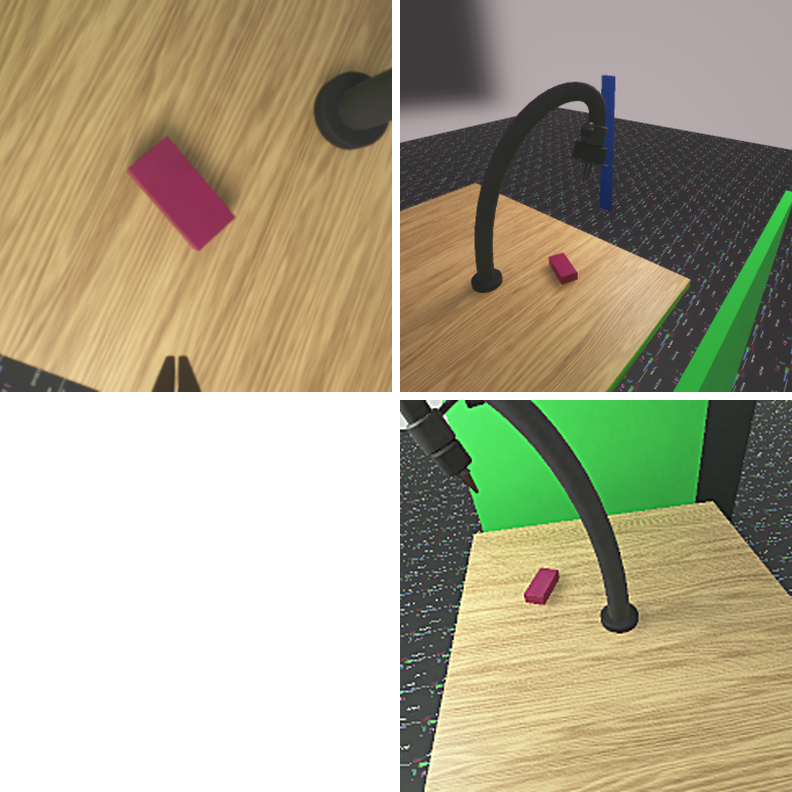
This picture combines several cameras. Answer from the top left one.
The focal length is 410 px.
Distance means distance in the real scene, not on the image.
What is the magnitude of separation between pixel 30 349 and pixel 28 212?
137 millimetres

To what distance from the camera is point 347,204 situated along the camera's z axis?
1.597ft

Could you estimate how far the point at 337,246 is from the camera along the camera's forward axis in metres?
0.481

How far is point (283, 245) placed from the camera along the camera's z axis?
0.467m

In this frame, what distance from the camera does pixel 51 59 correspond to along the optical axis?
16.68 inches

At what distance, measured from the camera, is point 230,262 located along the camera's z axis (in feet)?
1.484

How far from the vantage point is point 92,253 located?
1.383 ft

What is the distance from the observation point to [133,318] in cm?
42.7

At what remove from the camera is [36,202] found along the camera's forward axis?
1.355 feet

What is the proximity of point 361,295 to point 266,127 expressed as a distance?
0.229m

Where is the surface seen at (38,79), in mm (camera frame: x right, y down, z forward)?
(-163, -121, 420)

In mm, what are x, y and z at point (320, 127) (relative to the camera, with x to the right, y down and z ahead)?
(146, -79, 478)

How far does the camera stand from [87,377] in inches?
16.30

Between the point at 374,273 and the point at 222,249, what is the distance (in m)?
0.191

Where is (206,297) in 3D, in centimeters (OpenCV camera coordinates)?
(1.1, 11.1, 44.5)
